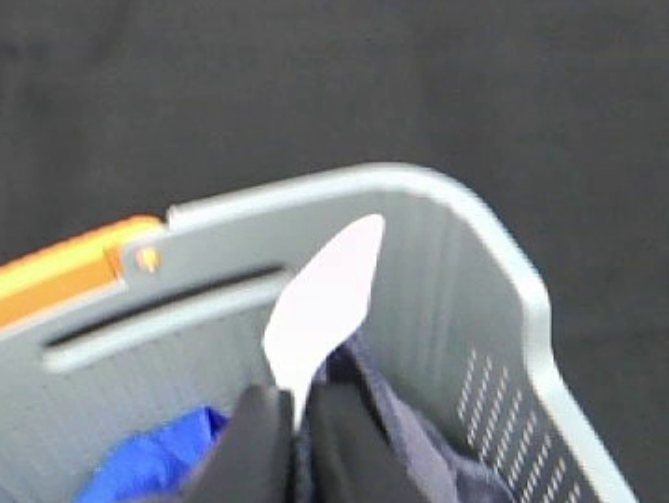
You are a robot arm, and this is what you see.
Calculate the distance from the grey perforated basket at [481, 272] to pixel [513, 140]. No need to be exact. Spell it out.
Twenty-seven centimetres.
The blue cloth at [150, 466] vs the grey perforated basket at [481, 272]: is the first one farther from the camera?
Yes.
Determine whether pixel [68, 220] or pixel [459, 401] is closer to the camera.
Pixel [459, 401].
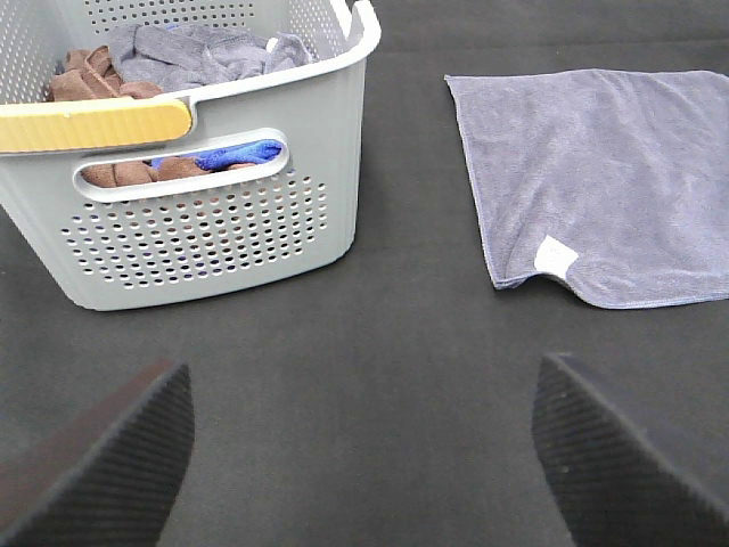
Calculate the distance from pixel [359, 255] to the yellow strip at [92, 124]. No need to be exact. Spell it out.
Twenty-four centimetres.
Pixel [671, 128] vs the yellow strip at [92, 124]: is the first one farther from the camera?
Yes.
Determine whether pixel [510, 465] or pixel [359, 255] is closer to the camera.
Pixel [510, 465].
